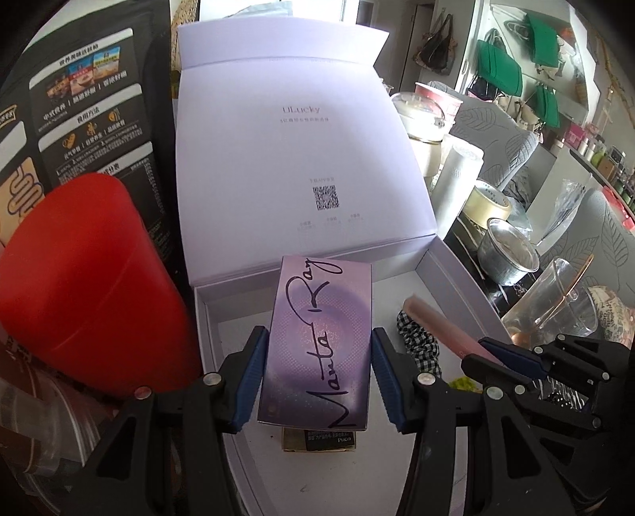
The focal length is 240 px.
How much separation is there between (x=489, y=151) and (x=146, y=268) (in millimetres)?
672

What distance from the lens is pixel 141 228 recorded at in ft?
0.318

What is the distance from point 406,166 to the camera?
0.690 ft

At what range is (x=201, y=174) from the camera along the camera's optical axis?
0.158 metres

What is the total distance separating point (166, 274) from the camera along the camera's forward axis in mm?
127

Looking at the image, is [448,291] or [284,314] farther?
[448,291]

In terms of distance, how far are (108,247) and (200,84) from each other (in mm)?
191

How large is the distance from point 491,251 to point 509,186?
179.0 cm

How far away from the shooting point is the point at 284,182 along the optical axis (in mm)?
175

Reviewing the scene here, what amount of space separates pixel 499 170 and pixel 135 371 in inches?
26.14

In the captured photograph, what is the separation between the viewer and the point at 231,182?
0.164 metres

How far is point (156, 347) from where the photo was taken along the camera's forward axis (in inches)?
4.18

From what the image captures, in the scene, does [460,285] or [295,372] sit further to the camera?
[460,285]

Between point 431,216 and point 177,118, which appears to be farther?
point 431,216

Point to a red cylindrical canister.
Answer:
[87, 286]

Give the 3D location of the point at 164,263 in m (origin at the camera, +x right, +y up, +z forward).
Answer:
(-0.141, 0.005, 0.195)

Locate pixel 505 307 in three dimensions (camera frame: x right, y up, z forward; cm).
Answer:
(24.4, -4.9, 24.3)

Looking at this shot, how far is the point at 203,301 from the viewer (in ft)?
0.541
